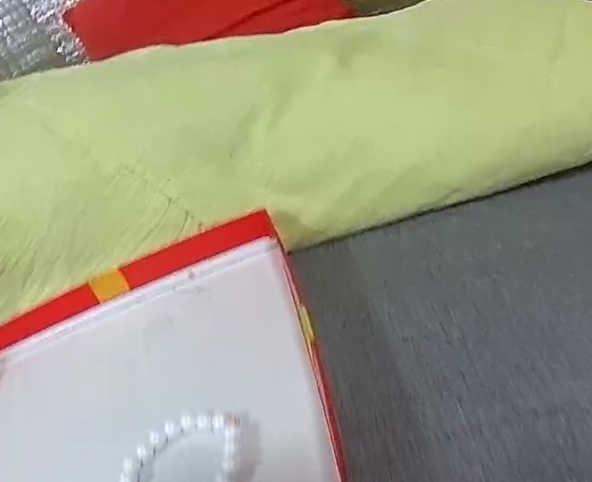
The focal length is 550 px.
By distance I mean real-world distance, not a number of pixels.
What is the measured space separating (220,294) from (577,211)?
0.24m

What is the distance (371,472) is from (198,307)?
169mm

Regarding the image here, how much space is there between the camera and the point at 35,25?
84.5cm

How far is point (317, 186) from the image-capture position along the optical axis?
36.7cm

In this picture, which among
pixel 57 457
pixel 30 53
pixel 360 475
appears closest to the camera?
pixel 360 475

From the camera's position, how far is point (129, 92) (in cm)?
38.9

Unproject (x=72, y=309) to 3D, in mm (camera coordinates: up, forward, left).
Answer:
(-46, 376, 162)

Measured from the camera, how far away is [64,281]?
0.40 metres

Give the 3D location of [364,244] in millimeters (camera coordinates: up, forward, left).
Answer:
(-1, 363, -45)

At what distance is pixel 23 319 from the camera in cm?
37.3

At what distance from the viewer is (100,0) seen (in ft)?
2.68

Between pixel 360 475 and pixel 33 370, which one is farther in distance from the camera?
pixel 33 370

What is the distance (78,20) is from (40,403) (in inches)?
29.00

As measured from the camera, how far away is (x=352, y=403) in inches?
10.03

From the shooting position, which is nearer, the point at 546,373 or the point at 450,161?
the point at 546,373

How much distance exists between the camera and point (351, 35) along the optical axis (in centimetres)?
41.6

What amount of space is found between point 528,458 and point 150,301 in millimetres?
265

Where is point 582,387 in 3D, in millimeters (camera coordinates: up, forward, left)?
(-56, 226, -136)

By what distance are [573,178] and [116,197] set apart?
32.7 centimetres

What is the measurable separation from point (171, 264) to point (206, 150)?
0.08 meters

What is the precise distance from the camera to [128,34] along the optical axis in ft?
2.70

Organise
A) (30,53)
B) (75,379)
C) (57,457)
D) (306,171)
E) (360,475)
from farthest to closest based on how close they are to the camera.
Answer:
(30,53) → (306,171) → (75,379) → (57,457) → (360,475)
